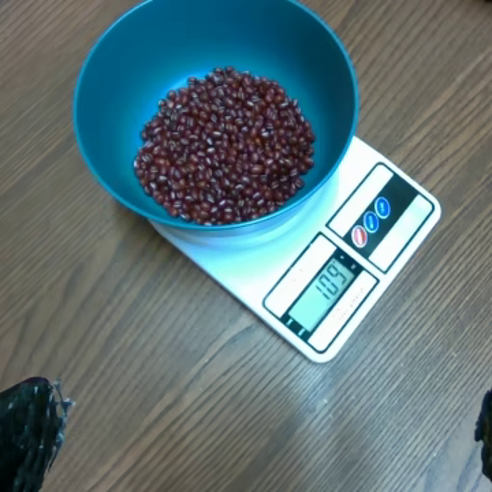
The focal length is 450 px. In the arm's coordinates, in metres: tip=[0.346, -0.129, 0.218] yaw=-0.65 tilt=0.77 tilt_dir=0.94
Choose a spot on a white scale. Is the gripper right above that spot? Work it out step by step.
White scale: pixel (310, 264)
Where the gripper would land: (279, 395)
Offset right in the picture: about 0.021 m
Offset up in the picture: about 0.089 m
Picture right, in the arm's axes = (cos(yaw), sin(yaw)) = (cos(-0.65), sin(-0.65)) = (0.796, -0.605)
Picture up, in the arm's axes = (-sin(yaw), cos(yaw)) = (0.605, 0.796)
Move = offset right * picture right + offset up * picture up = 0.021 * (0.796, -0.605) + 0.089 * (0.605, 0.796) = (0.071, 0.058) m
New position = tip + move = (0.346, -0.129) + (0.071, 0.058) = (0.417, -0.071) m
Length of the move = sqrt(0.071^2 + 0.058^2) = 0.092 m
Lined up (within 0.02 m)? 0.092 >= 0.02, so no
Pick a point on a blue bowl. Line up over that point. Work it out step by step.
Blue bowl: pixel (178, 38)
Where the gripper would land: (279, 395)
Offset right in the picture: about -0.071 m
Offset up in the picture: about 0.234 m
Picture right, in the arm's axes = (cos(yaw), sin(yaw)) = (cos(-0.65), sin(-0.65)) = (0.796, -0.605)
Picture up, in the arm's axes = (-sin(yaw), cos(yaw)) = (0.605, 0.796)
Move = offset right * picture right + offset up * picture up = -0.071 * (0.796, -0.605) + 0.234 * (0.605, 0.796) = (0.085, 0.229) m
New position = tip + move = (0.346, -0.129) + (0.085, 0.229) = (0.431, 0.100) m
Length of the move = sqrt(0.085^2 + 0.229^2) = 0.244 m
Already lined up (within 0.02 m)? 0.244 >= 0.02, so no
